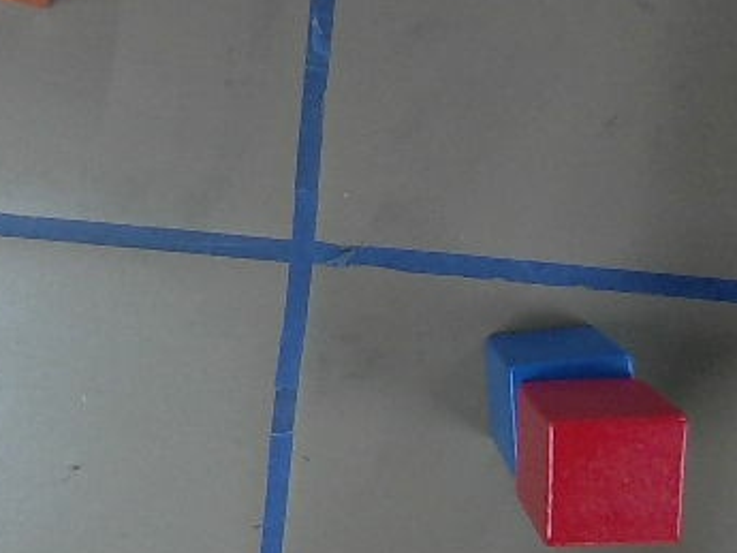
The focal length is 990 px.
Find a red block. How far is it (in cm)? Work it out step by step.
Position in the image: (601, 443)
Opposite edges: (520, 463), (684, 463)
Span in pixels = 684 − 520 = 164 px
Physical span ≈ 5.8 cm
Depth = focal length × physical span / span in pixels = 990 × 5.8 / 164 = 35.0 cm
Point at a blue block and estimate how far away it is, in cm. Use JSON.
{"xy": [558, 353], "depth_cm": 40.2}
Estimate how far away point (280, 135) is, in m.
0.416
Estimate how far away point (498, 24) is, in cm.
40.5
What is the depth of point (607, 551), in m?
0.461
